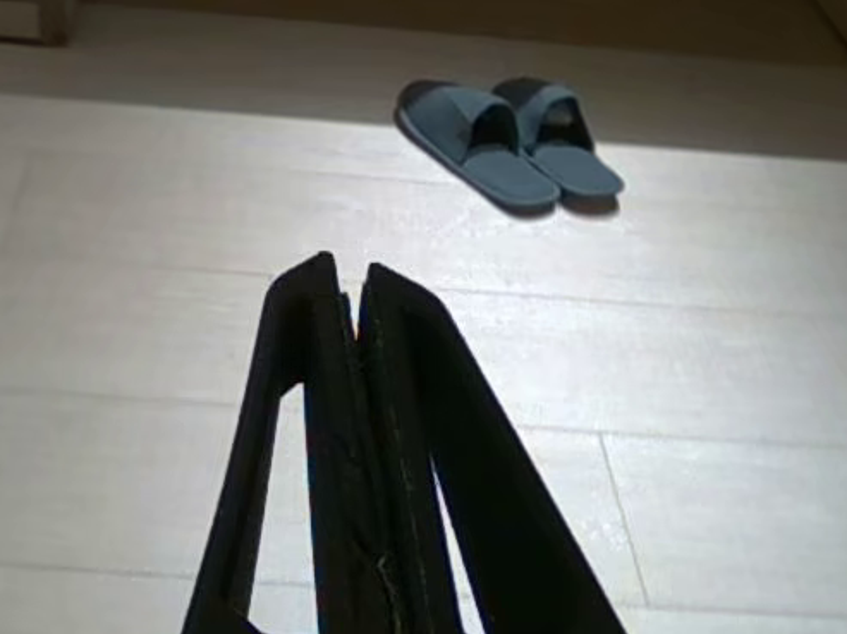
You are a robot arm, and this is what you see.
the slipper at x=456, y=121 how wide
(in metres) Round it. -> 0.1
